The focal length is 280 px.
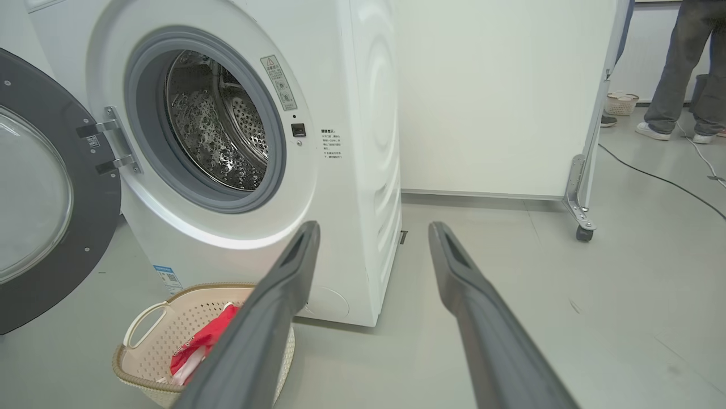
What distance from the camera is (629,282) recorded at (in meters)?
0.699

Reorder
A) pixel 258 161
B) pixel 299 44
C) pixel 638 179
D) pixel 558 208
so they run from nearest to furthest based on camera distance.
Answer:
1. pixel 299 44
2. pixel 258 161
3. pixel 558 208
4. pixel 638 179

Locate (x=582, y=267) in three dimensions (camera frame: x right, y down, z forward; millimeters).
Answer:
(626, 138, 766)

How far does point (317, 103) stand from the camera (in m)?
0.404

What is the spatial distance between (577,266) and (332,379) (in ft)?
2.398

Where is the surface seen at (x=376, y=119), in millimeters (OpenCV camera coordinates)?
(31, -201, 561)

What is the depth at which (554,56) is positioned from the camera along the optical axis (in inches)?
30.11

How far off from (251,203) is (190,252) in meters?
0.235

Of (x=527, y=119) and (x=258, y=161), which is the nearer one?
(x=258, y=161)

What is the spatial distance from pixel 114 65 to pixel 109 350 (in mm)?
649

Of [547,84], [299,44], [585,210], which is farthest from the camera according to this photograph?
[585,210]

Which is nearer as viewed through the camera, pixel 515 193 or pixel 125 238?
pixel 515 193

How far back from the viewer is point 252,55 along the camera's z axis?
0.410 meters

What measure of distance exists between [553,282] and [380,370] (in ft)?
1.722

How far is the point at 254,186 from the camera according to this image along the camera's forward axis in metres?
0.644

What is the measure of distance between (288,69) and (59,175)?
0.433 metres

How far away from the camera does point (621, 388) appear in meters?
0.479

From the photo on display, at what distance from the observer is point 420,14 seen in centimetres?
80.4

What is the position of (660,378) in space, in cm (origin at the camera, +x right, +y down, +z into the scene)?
(56.4, 30.2, 48.1)

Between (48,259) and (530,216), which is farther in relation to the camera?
(530,216)

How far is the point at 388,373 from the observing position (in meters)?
0.555

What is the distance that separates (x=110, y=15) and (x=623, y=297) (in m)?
1.190

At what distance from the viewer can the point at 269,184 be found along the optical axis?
20.08 inches
